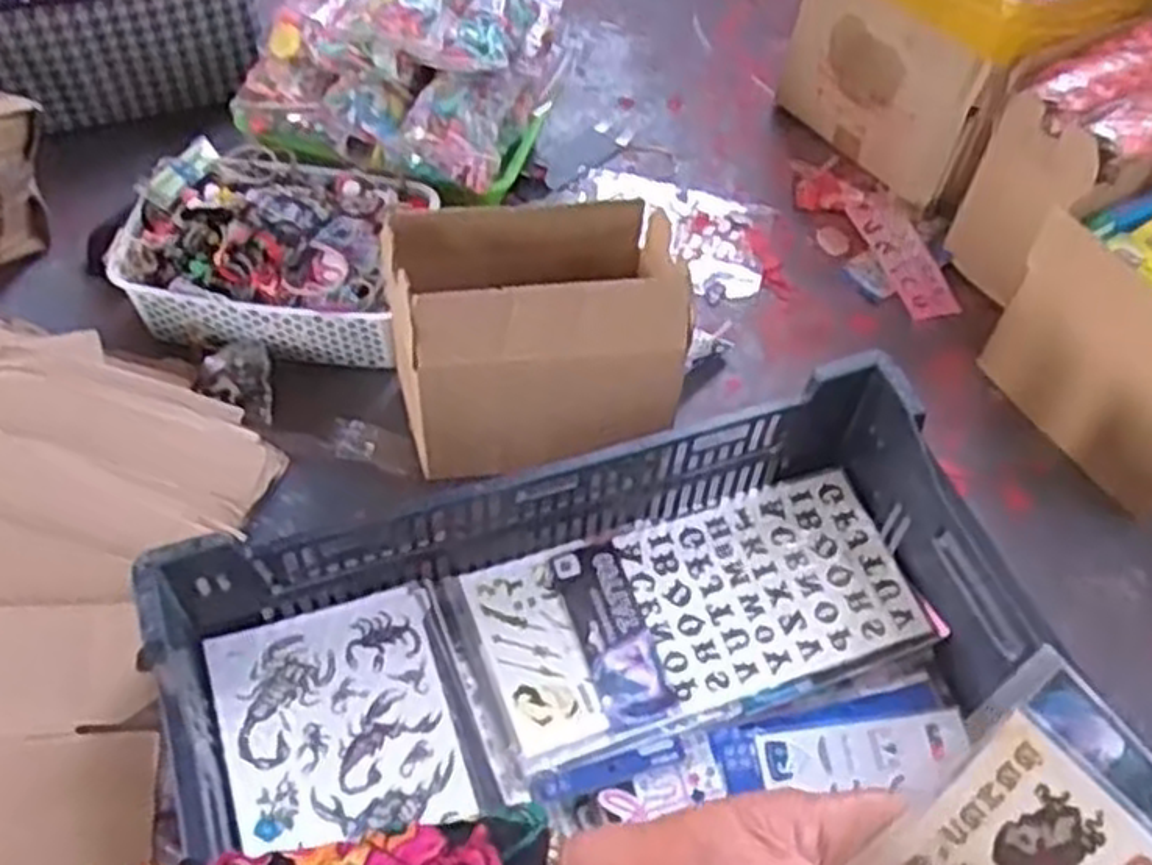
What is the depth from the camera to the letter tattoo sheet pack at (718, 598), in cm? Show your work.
Opposite edges: (580, 651), (889, 550)
Physical size parallel to the image plane ≈ 26.5 cm
Apparent size = √((889 - 580)² + (651 - 550)²) = 325 px
Focal length ≈ 1050 px
Distance = focal length × physical size / apparent size = 1050 × 26.5 / 325 = 85.6 cm
